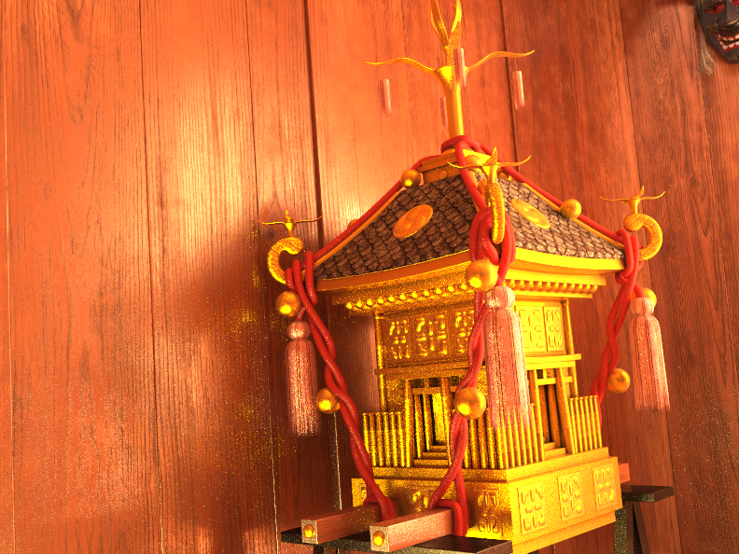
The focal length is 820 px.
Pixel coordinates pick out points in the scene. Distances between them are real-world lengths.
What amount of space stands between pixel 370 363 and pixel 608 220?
4.29ft

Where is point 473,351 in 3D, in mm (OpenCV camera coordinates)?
(175, 124, 1377)

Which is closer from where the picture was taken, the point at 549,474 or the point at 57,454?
the point at 57,454

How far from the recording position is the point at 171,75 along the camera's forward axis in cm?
162

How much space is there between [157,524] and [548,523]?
689 millimetres

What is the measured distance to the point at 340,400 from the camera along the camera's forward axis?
160 cm

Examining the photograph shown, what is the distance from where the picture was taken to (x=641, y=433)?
9.12 feet

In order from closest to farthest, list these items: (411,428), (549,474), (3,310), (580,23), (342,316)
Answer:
(3,310) < (549,474) < (411,428) < (342,316) < (580,23)

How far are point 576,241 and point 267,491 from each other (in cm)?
78

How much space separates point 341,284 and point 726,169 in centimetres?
181

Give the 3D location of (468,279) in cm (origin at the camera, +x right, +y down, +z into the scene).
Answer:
(16, 0, 131)

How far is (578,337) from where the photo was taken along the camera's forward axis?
8.44 ft

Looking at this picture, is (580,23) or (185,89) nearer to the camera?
(185,89)

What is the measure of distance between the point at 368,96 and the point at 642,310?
2.73 ft

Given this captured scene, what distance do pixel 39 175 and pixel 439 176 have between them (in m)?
0.75

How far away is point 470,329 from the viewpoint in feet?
4.96

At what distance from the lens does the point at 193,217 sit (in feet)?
5.27

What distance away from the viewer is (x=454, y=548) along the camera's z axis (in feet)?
4.17

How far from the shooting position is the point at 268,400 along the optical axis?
1.67 metres

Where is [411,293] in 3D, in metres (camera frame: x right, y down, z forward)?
(0.08, 0.03, 1.54)

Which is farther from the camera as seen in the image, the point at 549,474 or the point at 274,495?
the point at 274,495

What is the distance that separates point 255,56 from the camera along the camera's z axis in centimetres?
178

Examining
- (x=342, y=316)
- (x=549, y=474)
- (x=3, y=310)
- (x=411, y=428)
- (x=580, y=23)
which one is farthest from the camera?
(x=580, y=23)
